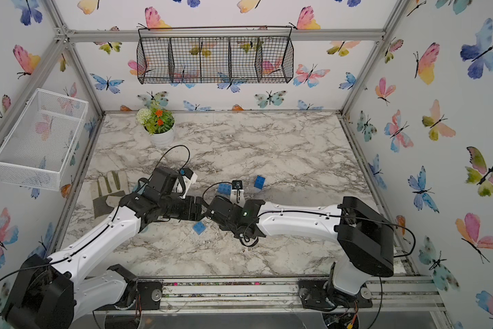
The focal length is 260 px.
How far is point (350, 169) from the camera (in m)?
1.029
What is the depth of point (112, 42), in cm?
99.1
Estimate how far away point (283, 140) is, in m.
1.134
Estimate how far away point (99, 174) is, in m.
1.017
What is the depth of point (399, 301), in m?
0.747
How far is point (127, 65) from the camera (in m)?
1.069
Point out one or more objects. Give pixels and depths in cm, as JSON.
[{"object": "dark blue square lego brick", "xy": [260, 181], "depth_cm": 95.6}, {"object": "aluminium base rail", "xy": [410, 295], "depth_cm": 76.3}, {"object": "small blue lego brick", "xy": [199, 227], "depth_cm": 87.1}, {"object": "white pot artificial plant", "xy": [159, 125], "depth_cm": 99.0}, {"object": "beige green work glove", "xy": [111, 188], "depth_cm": 96.8}]
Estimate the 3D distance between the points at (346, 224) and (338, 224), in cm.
3.6
